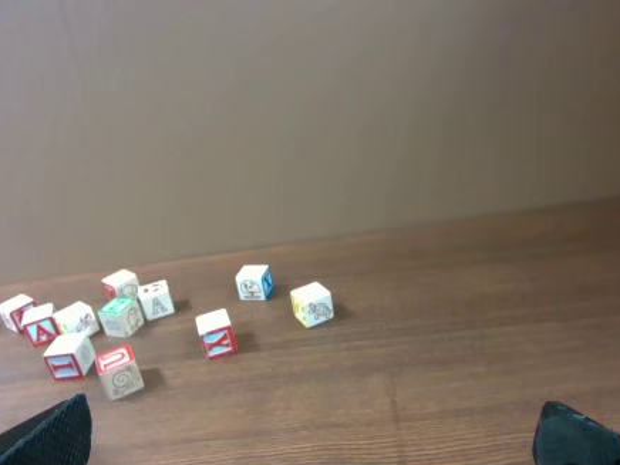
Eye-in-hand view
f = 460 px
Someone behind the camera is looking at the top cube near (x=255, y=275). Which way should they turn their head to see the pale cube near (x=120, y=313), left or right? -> left
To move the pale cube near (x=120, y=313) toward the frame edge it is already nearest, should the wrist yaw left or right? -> right
